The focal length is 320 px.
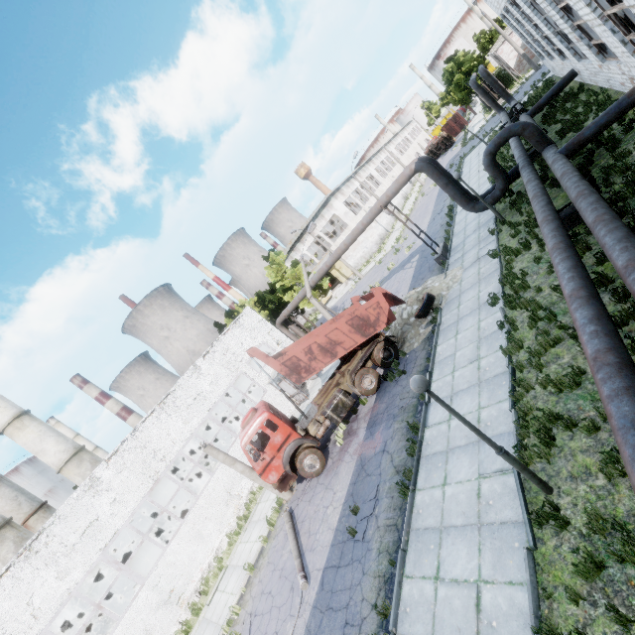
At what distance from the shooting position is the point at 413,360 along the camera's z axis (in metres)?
13.9

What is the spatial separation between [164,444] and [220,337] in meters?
8.11

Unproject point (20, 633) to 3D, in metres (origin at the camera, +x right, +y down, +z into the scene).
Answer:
(-11.57, 12.30, 12.36)

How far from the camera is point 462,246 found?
18.2 meters

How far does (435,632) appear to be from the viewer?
19.4ft

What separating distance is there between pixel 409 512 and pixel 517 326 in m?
6.21

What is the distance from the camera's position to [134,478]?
16688 millimetres

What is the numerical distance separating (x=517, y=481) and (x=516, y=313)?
5695 mm

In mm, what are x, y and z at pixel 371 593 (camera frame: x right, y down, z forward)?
(1301, 6650, 7641)

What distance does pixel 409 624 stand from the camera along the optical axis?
21.0 feet

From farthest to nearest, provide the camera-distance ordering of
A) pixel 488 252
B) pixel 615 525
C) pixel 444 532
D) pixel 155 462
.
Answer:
1. pixel 155 462
2. pixel 488 252
3. pixel 444 532
4. pixel 615 525

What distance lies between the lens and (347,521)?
33.5 ft

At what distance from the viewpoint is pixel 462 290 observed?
47.6ft

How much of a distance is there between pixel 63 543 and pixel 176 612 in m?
6.10

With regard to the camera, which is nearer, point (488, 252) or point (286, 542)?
point (286, 542)

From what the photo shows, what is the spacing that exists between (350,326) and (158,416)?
511 inches

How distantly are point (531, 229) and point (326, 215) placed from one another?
3366 centimetres

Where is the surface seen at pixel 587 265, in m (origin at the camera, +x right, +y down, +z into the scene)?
(7.69, -1.48, 9.03)

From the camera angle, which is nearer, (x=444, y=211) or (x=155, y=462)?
(x=155, y=462)

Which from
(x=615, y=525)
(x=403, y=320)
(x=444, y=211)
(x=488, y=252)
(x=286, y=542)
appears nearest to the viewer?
(x=615, y=525)

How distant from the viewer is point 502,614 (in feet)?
17.3

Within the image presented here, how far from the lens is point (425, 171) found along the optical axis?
53.9 feet

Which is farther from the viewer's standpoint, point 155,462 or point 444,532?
point 155,462
